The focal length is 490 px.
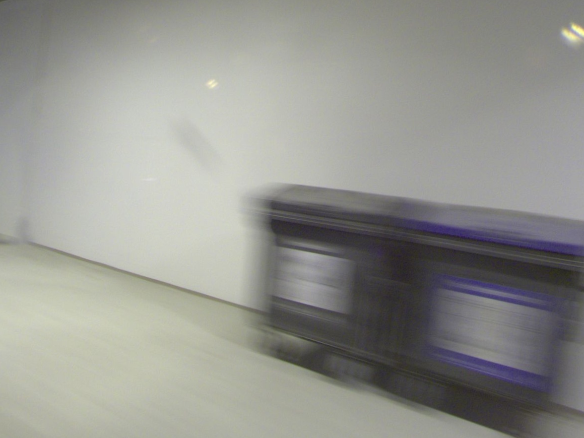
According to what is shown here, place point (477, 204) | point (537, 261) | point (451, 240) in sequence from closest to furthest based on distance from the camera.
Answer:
point (537, 261), point (451, 240), point (477, 204)

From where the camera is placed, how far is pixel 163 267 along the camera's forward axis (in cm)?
659

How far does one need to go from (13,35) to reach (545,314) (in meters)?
9.86

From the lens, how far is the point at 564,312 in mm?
2979

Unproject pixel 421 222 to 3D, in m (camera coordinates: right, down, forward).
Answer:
(0.93, 0.02, 3.48)

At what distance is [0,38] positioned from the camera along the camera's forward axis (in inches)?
370

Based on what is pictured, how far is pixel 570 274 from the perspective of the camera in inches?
117

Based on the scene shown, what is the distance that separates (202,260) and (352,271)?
9.88 feet

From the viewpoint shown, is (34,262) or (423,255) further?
(34,262)

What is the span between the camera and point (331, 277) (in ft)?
12.3

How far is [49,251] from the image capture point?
8076 millimetres

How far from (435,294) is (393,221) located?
574 mm

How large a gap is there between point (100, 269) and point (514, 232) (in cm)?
584

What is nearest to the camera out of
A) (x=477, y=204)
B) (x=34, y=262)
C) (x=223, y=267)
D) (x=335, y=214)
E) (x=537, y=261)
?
(x=537, y=261)

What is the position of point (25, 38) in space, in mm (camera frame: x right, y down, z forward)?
(-4793, -3133, 8878)

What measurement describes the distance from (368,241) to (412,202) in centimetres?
127

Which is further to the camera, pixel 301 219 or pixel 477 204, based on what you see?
pixel 477 204

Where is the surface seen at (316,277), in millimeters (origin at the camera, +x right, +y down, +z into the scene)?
(195, 438, 3841)

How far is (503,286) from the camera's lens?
317 cm

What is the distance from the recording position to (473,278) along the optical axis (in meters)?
3.29

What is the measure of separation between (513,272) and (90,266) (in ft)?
20.0

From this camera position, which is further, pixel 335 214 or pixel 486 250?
pixel 335 214

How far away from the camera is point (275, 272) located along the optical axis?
13.5 ft
